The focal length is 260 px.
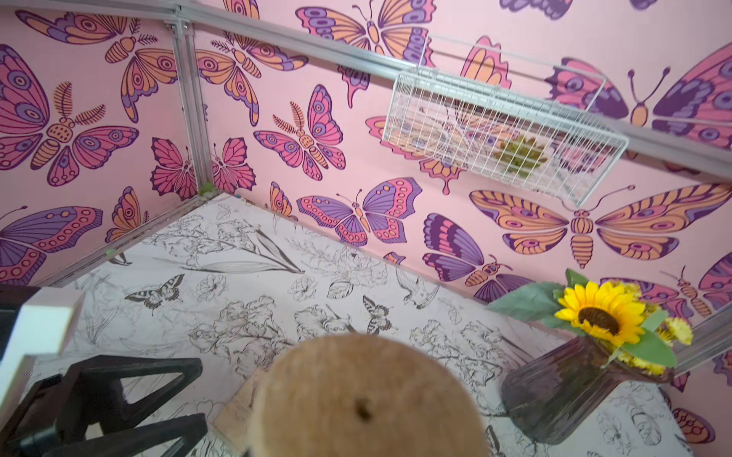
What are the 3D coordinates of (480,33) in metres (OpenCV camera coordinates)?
(0.195, -0.287, 0.413)

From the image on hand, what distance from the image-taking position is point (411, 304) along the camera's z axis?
0.58 metres

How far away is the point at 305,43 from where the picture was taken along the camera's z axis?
479mm

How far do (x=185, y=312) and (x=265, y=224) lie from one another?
27.0 centimetres

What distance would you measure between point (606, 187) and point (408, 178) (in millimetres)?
353

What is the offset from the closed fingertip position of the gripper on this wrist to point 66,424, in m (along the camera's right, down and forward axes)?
(-0.196, 0.074, 0.076)

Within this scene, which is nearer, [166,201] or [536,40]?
[536,40]

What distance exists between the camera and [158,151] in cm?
62.3

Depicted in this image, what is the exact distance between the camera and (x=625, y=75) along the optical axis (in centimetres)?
38.1

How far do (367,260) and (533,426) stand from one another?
590mm

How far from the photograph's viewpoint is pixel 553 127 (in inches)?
15.77

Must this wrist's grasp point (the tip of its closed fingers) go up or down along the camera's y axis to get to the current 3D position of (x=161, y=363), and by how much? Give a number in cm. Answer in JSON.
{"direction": "down", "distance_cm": 6.2}

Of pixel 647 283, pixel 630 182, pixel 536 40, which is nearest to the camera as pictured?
pixel 536 40

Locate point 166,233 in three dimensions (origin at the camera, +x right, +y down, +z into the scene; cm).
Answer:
(-43.7, 1.9, 58.4)

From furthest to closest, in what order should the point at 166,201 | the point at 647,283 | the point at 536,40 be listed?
the point at 166,201 > the point at 647,283 > the point at 536,40

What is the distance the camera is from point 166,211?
0.69 metres

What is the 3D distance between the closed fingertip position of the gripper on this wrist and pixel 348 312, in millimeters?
448

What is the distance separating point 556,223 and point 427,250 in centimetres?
26.5

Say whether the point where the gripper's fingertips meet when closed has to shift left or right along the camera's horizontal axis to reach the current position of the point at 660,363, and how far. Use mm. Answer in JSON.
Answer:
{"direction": "right", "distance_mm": 293}

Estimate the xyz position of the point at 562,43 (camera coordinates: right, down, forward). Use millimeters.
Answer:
(307, -255, 388)

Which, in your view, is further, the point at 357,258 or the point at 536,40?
the point at 357,258

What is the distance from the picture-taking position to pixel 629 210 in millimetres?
463

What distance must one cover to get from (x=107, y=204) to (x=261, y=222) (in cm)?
31.4

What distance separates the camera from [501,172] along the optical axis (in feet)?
1.18

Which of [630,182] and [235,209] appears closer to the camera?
[630,182]

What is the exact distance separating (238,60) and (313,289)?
0.50 metres

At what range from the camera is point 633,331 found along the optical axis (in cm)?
27.0
